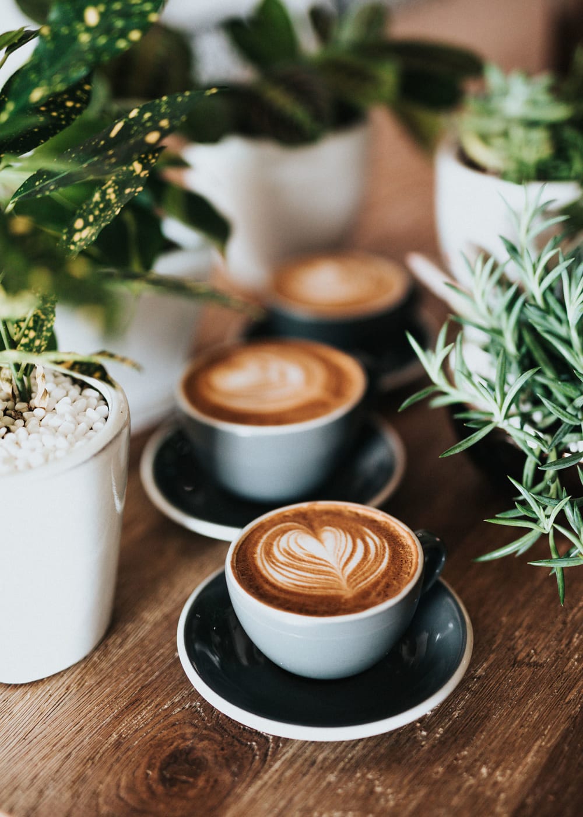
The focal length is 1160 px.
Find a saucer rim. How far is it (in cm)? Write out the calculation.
Position in the image: (311, 729)
Endpoints: (191, 683), (450, 692)
Span in the image = sqrt((450 - 191)^2 + (692 - 683)^2) = 259 px
True span: about 11.8 cm
Distance = focal length * true span / span in the image = 1160 * 11.8 / 259 = 52.8 cm
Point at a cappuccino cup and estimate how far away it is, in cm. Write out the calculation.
Position in the image: (329, 584)
Endpoints: (231, 599), (442, 568)
Span in the image = sqrt((442 - 231)^2 + (599 - 568)^2) = 213 px
True span: about 10.1 cm
Distance = focal length * true span / span in the image = 1160 * 10.1 / 213 = 55.0 cm
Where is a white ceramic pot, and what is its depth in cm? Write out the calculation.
Position in the image: (145, 337)
Endpoints: (132, 431), (201, 245)
Span in the image = sqrt((201 - 132)^2 + (431 - 245)^2) = 198 px
True span: about 13.3 cm
Distance = focal length * true span / span in the image = 1160 * 13.3 / 198 = 77.9 cm
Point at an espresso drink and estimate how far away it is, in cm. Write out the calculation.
Position in the image: (326, 559)
Endpoints: (231, 562), (417, 555)
Span in the image = sqrt((417 - 231)^2 + (562 - 555)^2) = 186 px
True span: about 9.0 cm
Distance = focal length * true span / span in the image = 1160 * 9.0 / 186 = 56.1 cm
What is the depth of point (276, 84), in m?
0.853
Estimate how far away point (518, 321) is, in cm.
62.9
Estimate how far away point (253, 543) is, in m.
0.574
